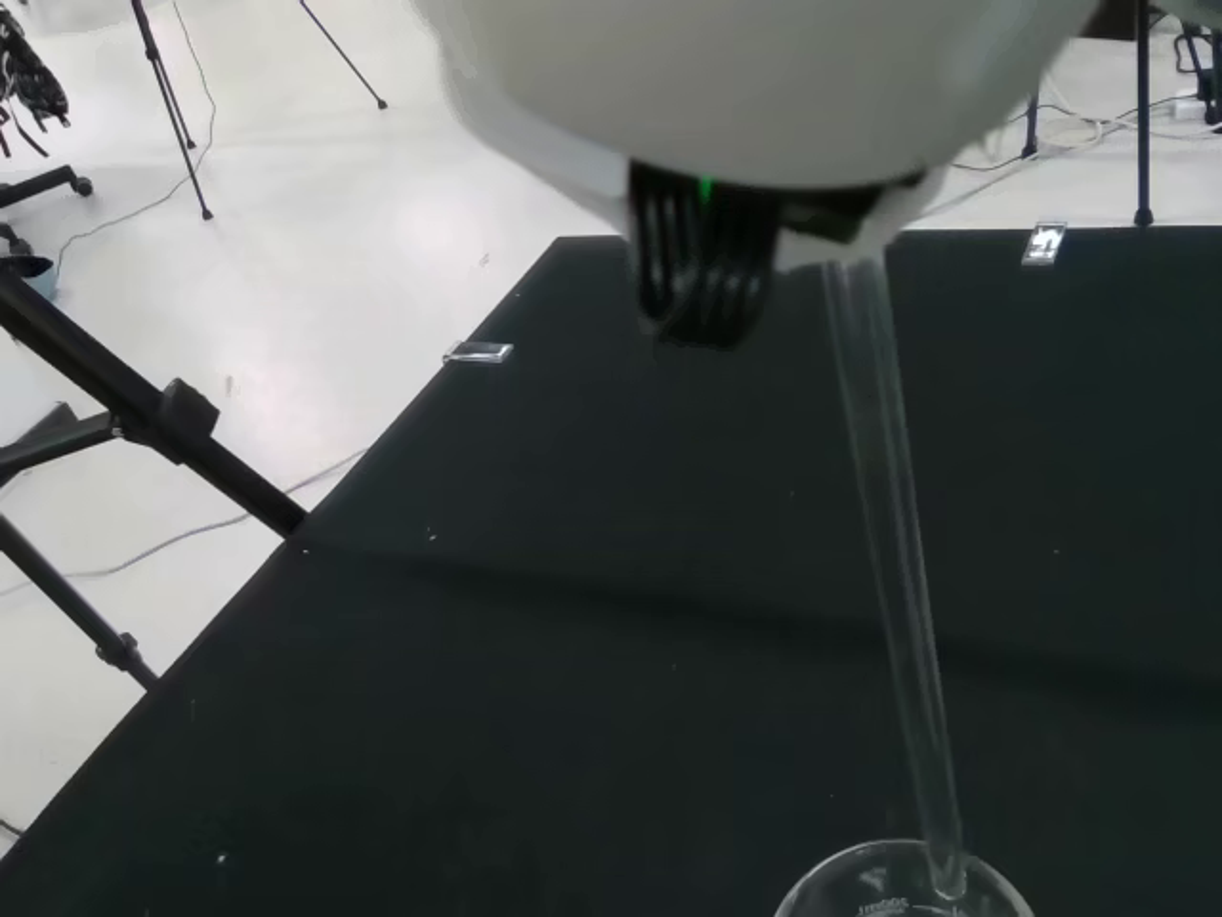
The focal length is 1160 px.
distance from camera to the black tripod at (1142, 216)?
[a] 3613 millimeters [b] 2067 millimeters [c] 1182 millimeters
b
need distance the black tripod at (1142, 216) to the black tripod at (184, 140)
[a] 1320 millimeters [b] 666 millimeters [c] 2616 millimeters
c
